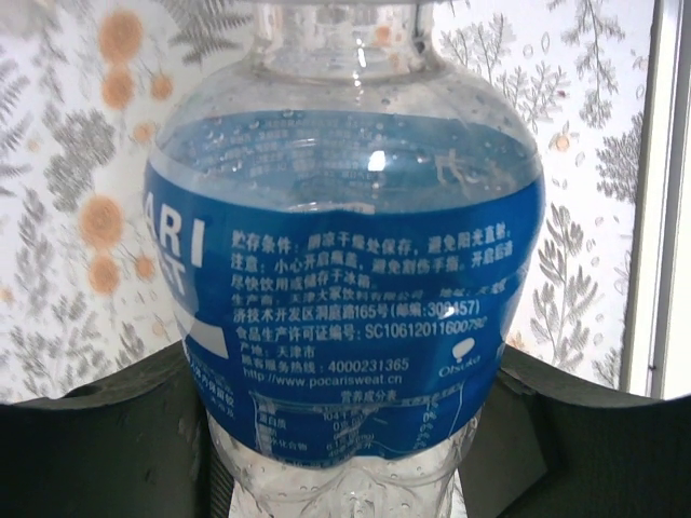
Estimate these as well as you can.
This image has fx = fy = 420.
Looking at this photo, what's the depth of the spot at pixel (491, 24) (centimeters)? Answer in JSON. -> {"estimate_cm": 27.1}
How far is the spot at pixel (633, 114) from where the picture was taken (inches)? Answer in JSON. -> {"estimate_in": 10.0}
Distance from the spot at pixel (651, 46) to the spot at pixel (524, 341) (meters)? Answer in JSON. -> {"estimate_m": 0.194}
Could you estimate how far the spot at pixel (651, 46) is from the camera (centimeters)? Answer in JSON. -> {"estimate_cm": 25.2}
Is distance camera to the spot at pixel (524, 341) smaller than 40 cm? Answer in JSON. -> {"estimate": true}
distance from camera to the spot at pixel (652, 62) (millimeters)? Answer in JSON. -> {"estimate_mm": 252}
